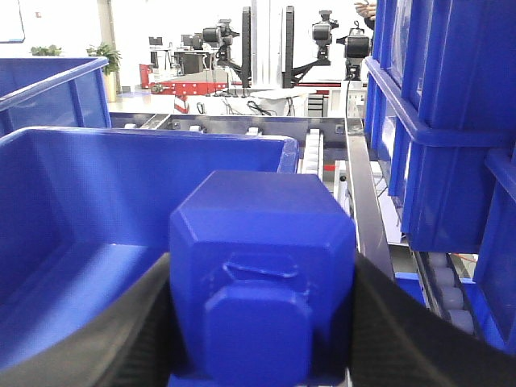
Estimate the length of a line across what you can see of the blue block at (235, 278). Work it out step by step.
Actual span ~ 4.3 cm
Edges: (170, 278), (352, 278)
Span in pixels = 352 - 170 = 182 px
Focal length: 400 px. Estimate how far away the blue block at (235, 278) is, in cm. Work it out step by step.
Distance from the camera = focal length * actual span / span in pixels = 400 * 4.3 / 182 = 9.5 cm
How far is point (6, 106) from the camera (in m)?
0.639
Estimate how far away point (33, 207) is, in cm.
51.1
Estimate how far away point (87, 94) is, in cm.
87.5
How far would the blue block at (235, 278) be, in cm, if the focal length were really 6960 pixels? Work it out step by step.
Distance from the camera = focal length * actual span / span in pixels = 6960 * 4.3 / 182 = 164.4 cm
